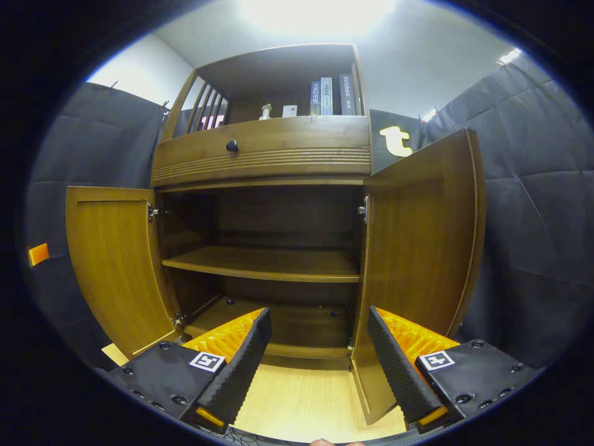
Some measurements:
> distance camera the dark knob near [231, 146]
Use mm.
377
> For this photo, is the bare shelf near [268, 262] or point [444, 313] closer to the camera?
point [444, 313]
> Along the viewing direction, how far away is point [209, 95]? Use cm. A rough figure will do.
60
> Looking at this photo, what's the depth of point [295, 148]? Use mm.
370
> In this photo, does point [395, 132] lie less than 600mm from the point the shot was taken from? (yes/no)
No
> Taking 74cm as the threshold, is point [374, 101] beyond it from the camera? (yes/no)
Yes
